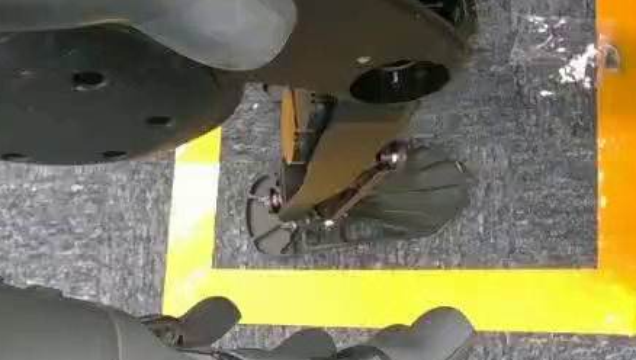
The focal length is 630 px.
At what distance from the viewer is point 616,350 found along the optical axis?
0.577 meters

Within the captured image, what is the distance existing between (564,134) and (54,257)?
0.625m

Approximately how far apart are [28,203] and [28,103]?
0.727 metres

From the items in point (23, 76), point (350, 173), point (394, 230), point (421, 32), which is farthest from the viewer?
point (394, 230)

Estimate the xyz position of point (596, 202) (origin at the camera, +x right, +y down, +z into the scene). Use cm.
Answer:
(26.9, 2.2, 61.4)

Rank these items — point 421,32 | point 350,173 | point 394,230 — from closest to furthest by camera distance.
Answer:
point 421,32 → point 350,173 → point 394,230

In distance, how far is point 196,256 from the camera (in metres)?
0.734

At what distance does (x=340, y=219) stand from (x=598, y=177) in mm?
259

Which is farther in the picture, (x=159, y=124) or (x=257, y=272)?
(x=257, y=272)

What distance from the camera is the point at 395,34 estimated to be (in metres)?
0.259

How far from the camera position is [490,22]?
0.692m

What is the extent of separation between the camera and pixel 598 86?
0.640 meters

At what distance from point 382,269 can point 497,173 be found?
0.505 feet

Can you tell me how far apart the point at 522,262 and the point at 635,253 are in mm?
102

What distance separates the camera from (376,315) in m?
0.652

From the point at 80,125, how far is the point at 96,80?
1.04 inches

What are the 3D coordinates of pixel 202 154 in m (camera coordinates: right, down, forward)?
(-0.141, -0.030, 0.765)

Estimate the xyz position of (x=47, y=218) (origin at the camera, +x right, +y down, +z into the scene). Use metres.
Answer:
(-0.356, 0.051, 0.814)

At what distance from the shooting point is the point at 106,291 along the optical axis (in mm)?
762

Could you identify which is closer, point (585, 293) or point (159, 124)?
point (159, 124)

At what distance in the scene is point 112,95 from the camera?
17.2cm

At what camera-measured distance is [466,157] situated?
66.3 cm

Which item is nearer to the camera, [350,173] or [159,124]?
[159,124]
